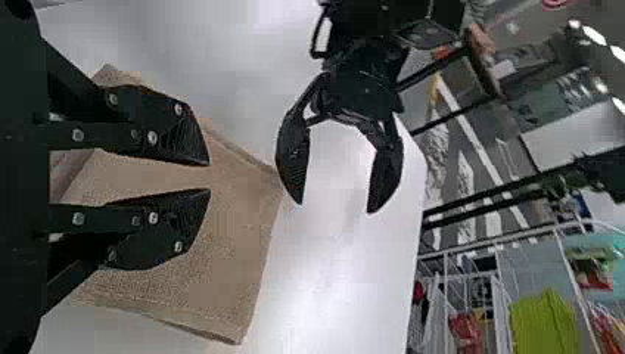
Where along the depth axis is point [86, 59], counting from the camera? (in feet) Roughly is fine.
Answer: 1 foot
If I'm looking through this camera, how far away is point [450, 108]?
1: 5 feet 2: 3 feet 3: 16 feet 4: 9 feet
Answer: 3
I need to know: is point [497, 143] nearer the camera than point [581, 123] is?
1: No 2: Yes
Answer: 2
Can you measure point [409, 124] to point [581, 123]?
1: 59 feet 2: 27 feet
Answer: 2
Say the depth of point [409, 124].
1: 11 feet 2: 6 feet 3: 3 feet
Answer: 1
